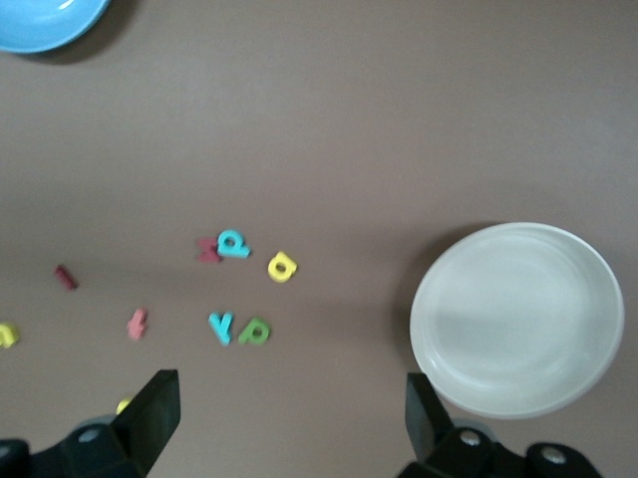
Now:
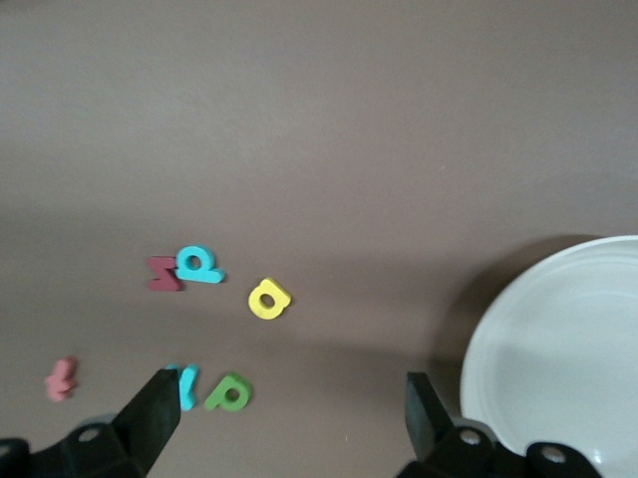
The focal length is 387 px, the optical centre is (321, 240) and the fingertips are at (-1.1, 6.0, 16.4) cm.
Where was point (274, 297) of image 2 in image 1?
[286, 265]
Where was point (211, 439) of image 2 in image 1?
[243, 363]
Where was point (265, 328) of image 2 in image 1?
[279, 286]
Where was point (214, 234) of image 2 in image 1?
[244, 221]
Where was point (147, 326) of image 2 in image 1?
[196, 286]
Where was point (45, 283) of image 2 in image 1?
[125, 256]
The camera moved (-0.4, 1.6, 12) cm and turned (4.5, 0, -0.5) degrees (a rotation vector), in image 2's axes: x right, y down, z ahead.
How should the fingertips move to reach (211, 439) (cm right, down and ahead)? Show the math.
Match in image 1: (243, 363)
Lens distortion: small
With the camera's turn undone = (243, 363) rotated by (-4.5, 0, 0.5) degrees = (240, 397)
Shift in y = 397 - 439 = -42 px
Pixels from centre = 397 - 240 = 157 px
Depth = (focal length × move down - pixels from centre × move ahead) / shift = (387 × 1.6 - 157 × 12) / (-42) = (619.2 - 1884) / (-42) = -1264.8 / (-42) = 30.1 cm
Right of the camera ≈ -8.6 cm
Down from the camera ≈ 15.7 cm
Offset = (right, down, depth) - fingertips = (-8.6, 15.7, 30.1) - (-1.1, 6.0, 16.4) = (-7.5, 9.7, 13.7) cm
Would closing now pinch that exact spot? no
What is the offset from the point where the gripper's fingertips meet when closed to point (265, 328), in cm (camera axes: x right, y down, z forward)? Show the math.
Match in image 1: (279, 286)
Lens distortion: small
With the camera's turn undone = (279, 286) rotated by (-4.5, 0, 0.5) degrees = (278, 317)
Shift in x = 278 - 265 = 13 px
Pixels from centre = 278 - 321 = -43 px
Depth = (focal length × move right - pixels from centre × move ahead) / shift = (387 × (-0.4) - (-43) × 12) / 13 = (-154.8 - (-516)) / 13 = 361.2 / 13 = 27.8 cm
Right of the camera = (x - centre x) × depth / focal length = (265 - 321) × 27.8 / 387 = -4.0 cm
Down from the camera = (y - centre y) × depth / focal length = (328 - 240) × 27.8 / 387 = 6.3 cm
Offset = (right, down, depth) - fingertips = (-4.0, 6.3, 27.8) - (-1.1, 6.0, 16.4) = (-2.9, 0.3, 11.4) cm
Would closing now pinch that exact spot? no
